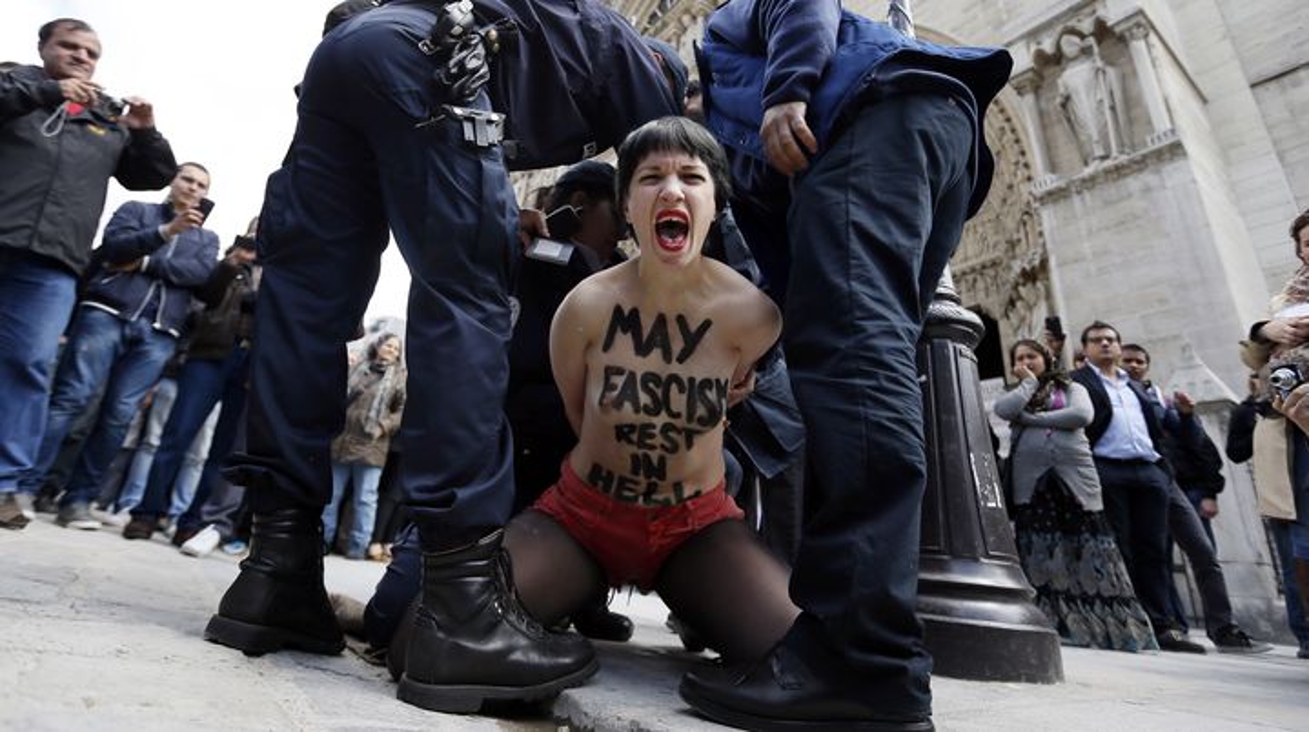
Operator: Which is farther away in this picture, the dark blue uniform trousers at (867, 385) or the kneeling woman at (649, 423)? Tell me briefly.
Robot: It would be the kneeling woman.
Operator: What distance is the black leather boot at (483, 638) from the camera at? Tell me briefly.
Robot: 119cm or so.
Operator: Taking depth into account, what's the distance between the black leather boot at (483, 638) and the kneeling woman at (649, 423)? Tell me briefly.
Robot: Estimated: 47cm.
